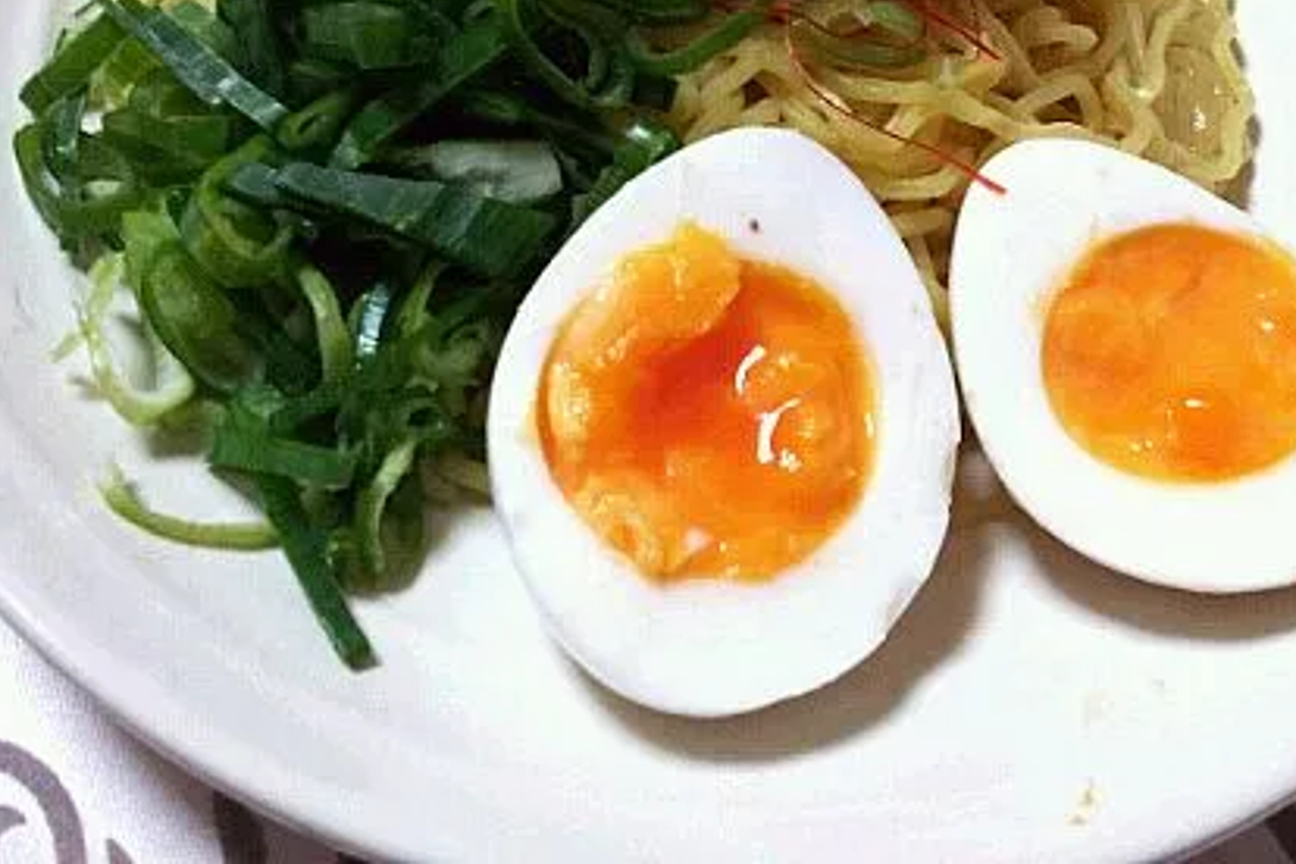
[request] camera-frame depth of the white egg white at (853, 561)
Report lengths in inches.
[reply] 9.9 inches from the camera.
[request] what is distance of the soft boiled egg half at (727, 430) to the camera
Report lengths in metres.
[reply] About 0.257 metres.
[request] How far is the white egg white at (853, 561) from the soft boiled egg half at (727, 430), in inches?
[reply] Best guess: 0.7 inches.
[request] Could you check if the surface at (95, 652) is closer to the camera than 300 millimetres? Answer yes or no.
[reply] yes
